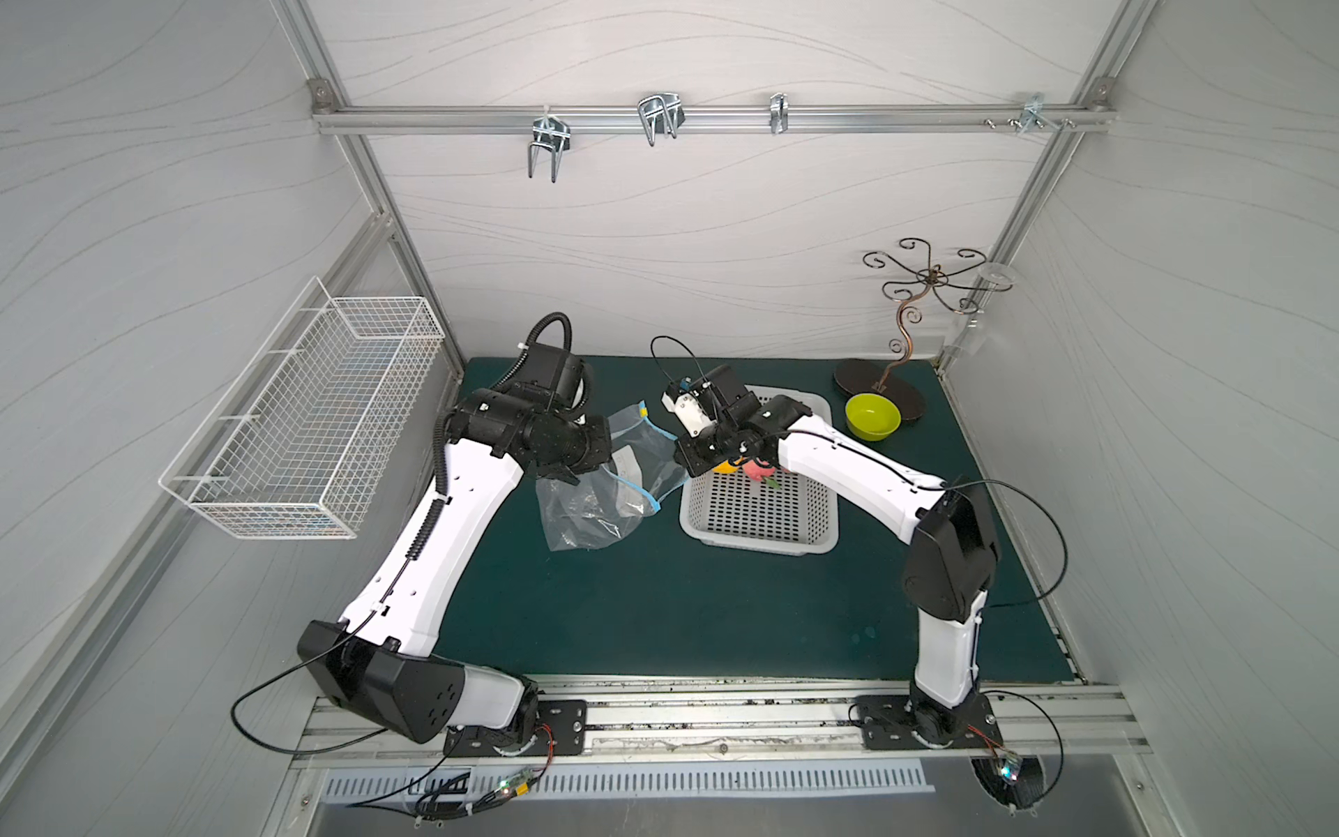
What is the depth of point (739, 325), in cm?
119.0
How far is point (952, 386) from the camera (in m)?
1.261
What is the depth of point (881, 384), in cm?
115.6
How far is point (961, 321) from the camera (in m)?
1.000
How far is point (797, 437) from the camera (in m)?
0.598
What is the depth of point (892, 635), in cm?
83.6
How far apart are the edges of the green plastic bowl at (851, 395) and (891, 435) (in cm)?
11.7
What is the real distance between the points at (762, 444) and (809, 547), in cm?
29.8
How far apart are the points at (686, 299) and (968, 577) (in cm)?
79.5
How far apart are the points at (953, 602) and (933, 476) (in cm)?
12.3
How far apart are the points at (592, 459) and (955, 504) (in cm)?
41.9
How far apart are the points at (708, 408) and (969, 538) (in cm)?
33.9
